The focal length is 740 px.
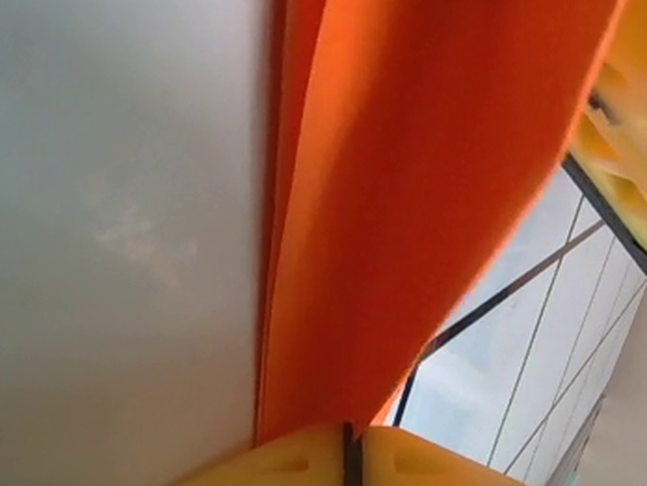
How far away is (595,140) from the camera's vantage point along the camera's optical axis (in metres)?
0.100

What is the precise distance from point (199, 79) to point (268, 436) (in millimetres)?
48

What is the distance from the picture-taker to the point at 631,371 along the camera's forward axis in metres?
0.617

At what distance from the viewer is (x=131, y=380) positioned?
6.5 centimetres

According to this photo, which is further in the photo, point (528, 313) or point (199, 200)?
point (528, 313)

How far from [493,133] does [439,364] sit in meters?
0.079

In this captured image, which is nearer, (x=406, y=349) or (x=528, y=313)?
(x=406, y=349)

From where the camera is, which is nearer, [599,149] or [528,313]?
[599,149]

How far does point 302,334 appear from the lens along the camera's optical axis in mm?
84

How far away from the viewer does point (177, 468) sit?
7.8 centimetres

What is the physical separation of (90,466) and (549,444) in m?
0.357

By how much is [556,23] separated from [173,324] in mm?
46

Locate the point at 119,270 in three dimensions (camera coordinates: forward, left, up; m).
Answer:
(0.058, 0.016, -0.002)

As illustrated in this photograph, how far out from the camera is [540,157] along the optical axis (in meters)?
0.073

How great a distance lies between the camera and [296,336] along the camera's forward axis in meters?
0.083

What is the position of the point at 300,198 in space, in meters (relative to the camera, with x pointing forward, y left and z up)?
(0.073, 0.002, 0.004)

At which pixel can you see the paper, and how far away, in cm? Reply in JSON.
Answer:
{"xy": [441, 79], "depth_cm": 7.7}

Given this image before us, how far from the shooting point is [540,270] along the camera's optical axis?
0.640 feet
